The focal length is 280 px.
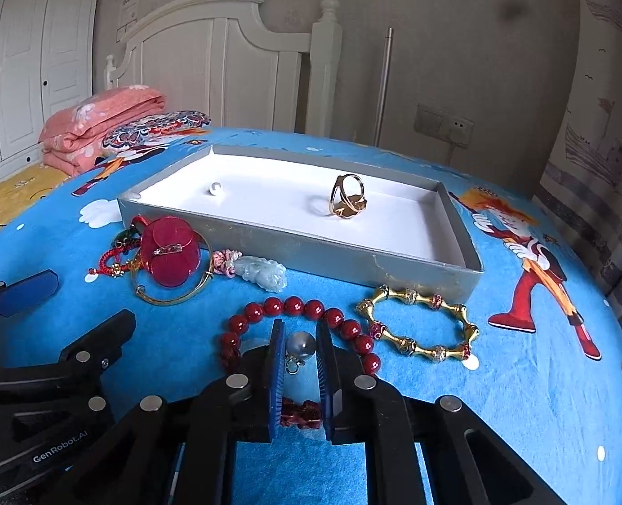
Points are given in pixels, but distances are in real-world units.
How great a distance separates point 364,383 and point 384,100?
78.0 centimetres

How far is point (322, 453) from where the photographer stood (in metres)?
0.097

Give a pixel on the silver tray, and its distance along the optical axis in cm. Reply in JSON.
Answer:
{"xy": [388, 261], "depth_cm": 16.6}

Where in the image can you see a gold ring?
(346, 198)

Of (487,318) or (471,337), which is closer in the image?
(471,337)

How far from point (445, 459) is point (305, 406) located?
0.076 m

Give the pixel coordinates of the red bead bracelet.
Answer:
[298,308]

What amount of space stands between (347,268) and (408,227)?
0.111 meters

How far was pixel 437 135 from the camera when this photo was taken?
718mm

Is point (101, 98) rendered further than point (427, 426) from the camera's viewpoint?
Yes

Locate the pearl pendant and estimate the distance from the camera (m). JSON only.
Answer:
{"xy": [301, 344], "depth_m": 0.113}

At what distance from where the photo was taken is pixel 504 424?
0.339 ft

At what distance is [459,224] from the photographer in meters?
0.219

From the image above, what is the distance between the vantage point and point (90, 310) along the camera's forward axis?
0.138 metres

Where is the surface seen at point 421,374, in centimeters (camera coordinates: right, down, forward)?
(6.1, 6.6, 13.3)

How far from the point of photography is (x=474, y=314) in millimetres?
173

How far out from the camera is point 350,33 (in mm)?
661

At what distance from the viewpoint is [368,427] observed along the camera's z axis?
58mm

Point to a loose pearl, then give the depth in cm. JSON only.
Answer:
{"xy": [216, 189], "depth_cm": 27.2}

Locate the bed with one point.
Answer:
[523, 414]

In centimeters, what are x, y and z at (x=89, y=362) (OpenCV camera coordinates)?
(-9.2, 4.5, 8.1)

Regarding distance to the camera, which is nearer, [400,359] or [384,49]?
[400,359]

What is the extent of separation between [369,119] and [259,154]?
60.6 cm
